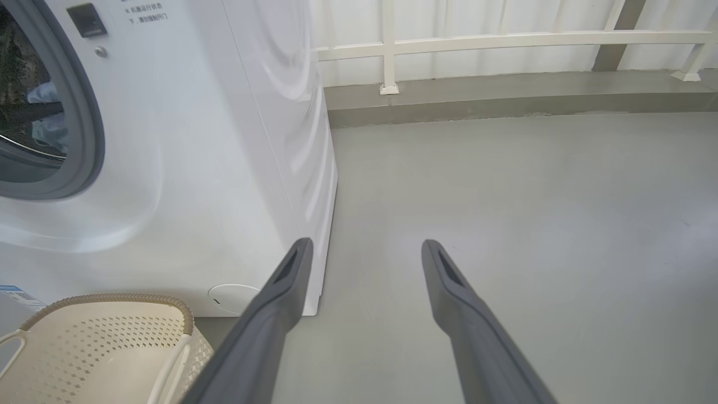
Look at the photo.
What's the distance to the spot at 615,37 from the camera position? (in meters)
0.828
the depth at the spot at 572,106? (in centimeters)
87.4
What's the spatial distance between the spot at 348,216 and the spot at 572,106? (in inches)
33.3
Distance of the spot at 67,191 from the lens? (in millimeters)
308
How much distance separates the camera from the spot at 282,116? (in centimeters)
33.5
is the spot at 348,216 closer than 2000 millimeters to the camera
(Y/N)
Y
